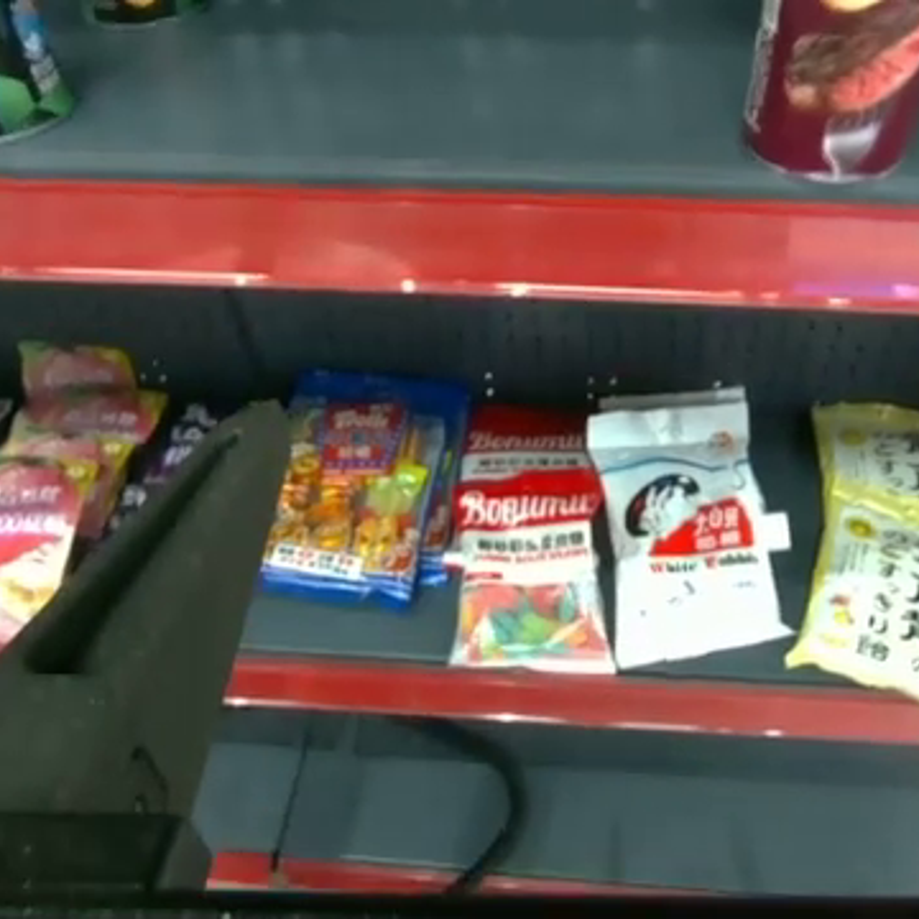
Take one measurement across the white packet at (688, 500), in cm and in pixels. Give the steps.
Real size ≈ 21.2 cm
Opposite edges: (676, 406), (709, 651)
Size in pixels = √((709 − 676)² + (651 − 406)²) = 247 px
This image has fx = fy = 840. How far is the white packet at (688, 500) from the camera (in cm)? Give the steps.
Distance = focal length × real size / size in pixels = 840 × 21.2 / 247 = 72.1 cm
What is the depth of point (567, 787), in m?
0.978
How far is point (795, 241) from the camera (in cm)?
32.2
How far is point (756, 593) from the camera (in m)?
0.666
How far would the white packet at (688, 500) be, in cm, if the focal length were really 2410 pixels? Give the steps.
Distance = focal length × real size / size in pixels = 2410 × 21.2 / 247 = 206.9 cm
